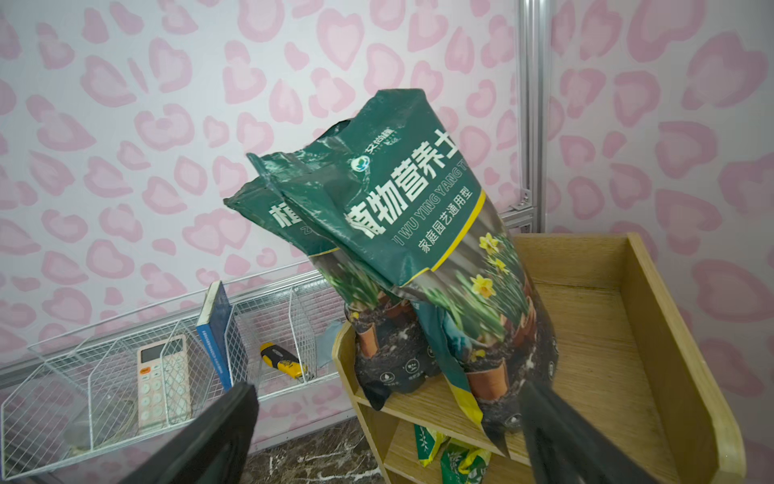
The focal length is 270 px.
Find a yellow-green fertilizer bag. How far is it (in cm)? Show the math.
Pixel: (388, 188)
Edge pixels: (339, 131), (552, 377)
Apparent span = sqrt((552 - 339)^2 + (377 - 131)^2) = 325 px
Real span: about 29.9 cm
Distance from the camera = focal length * real span / apparent span = 270 * 29.9 / 325 = 24.8 cm
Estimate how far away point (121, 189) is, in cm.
45.1
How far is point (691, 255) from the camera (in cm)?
33.5
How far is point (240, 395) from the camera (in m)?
0.086
